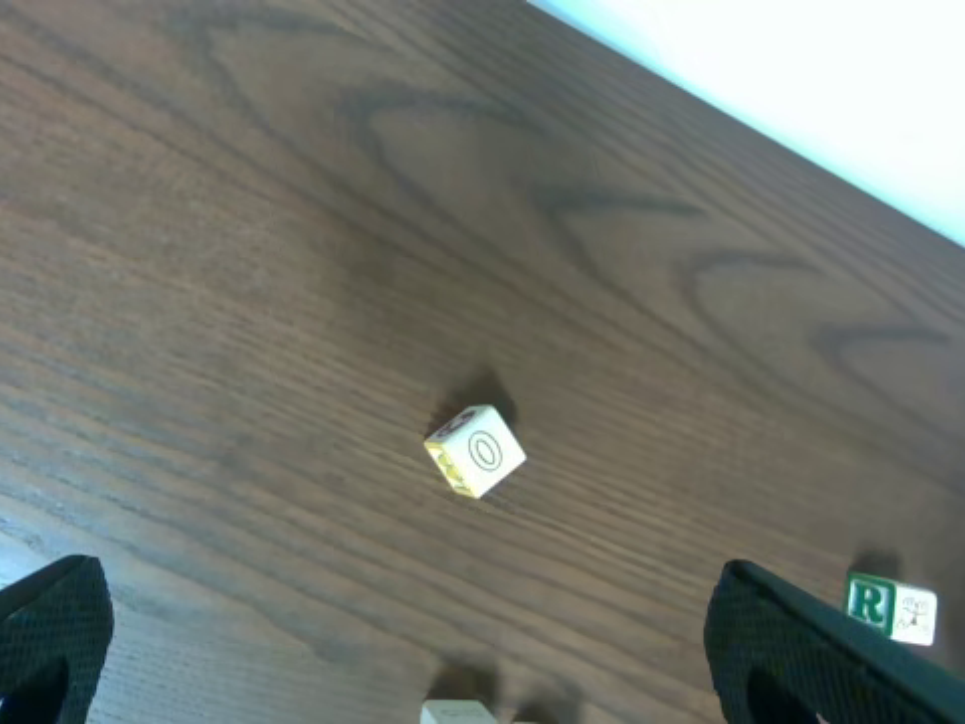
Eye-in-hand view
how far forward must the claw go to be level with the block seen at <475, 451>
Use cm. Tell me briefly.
About 17.4 centimetres along the axis.

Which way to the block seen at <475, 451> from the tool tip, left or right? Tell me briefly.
Looks like right.

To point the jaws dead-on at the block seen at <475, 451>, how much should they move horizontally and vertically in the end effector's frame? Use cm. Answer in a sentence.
Go 3.3 centimetres to the right and 9.2 centimetres down.

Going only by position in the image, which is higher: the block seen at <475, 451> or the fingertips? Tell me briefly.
The block seen at <475, 451> is higher in the image.

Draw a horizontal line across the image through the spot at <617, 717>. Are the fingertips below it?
No.

